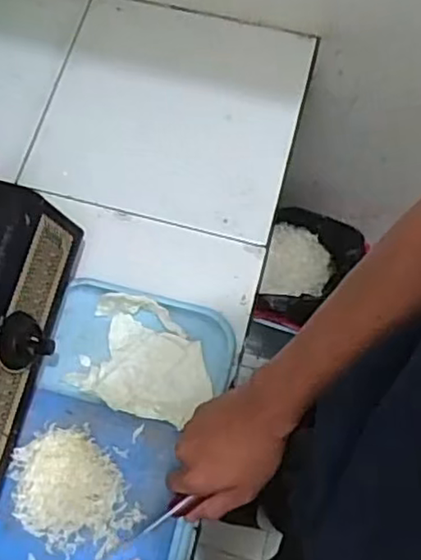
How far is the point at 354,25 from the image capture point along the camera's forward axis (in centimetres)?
81.5

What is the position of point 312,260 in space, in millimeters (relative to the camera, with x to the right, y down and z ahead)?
(183, -37, 1206)

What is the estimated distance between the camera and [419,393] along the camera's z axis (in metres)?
0.363

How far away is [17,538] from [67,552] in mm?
49

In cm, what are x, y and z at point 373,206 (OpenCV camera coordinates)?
(27.9, -12.8, 114.7)

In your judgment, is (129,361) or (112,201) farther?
(112,201)

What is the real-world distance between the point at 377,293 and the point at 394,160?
67.3 cm

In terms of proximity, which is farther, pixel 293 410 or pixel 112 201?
pixel 112 201

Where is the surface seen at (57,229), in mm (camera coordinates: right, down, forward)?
(-153, -50, 632)

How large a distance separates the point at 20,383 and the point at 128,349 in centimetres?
11.7

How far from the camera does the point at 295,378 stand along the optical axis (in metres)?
0.515

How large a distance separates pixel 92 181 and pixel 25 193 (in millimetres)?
129

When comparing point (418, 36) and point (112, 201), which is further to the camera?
point (418, 36)

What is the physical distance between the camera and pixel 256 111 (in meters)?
0.778

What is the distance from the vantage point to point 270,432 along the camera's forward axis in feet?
1.723

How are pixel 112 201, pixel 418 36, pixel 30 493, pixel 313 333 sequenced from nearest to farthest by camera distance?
pixel 313 333, pixel 30 493, pixel 112 201, pixel 418 36

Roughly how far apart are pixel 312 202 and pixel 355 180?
0.266 ft

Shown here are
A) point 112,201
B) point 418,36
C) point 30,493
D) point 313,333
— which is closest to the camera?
point 313,333

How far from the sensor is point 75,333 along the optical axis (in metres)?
0.671

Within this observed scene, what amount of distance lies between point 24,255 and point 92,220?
13.1cm

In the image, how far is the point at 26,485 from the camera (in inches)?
23.17

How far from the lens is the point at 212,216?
0.738m

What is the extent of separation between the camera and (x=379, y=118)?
1.015 meters
